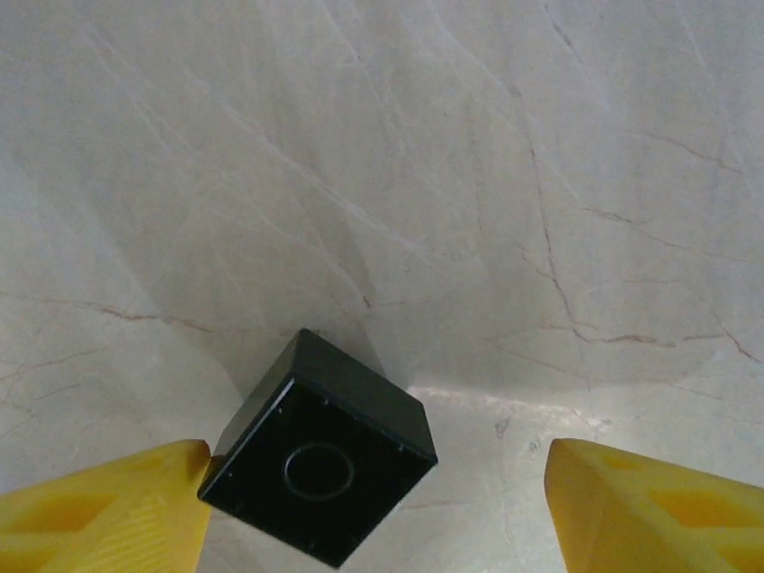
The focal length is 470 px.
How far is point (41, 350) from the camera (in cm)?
9.7
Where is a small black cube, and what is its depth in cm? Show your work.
Position in the image: (327, 444)
Edges: (272, 535), (377, 374)
Size in the image = sqrt((377 - 272)^2 + (535 - 374)^2) = 192 px
Real size: about 3.6 cm
Distance from the camera = focal length * real size / size in the image = 470 * 3.6 / 192 = 8.8 cm
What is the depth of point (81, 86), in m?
0.082
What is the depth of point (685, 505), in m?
0.070
